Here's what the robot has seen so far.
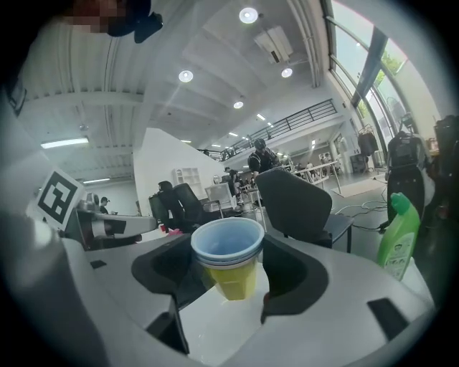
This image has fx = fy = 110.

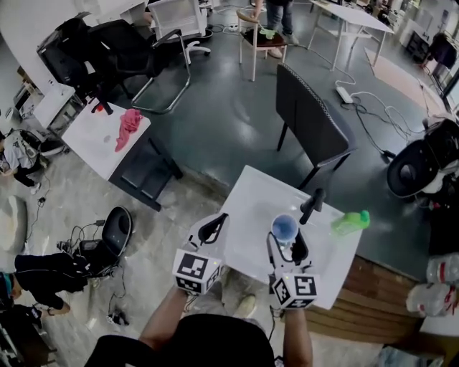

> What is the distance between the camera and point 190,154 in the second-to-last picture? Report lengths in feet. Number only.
15.0
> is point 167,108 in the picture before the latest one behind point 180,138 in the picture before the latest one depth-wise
No
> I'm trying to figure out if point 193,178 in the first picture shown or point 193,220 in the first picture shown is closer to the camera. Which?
point 193,220 in the first picture shown
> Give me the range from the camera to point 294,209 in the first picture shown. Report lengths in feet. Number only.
1.4
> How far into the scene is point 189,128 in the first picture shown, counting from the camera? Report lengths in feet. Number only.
24.2
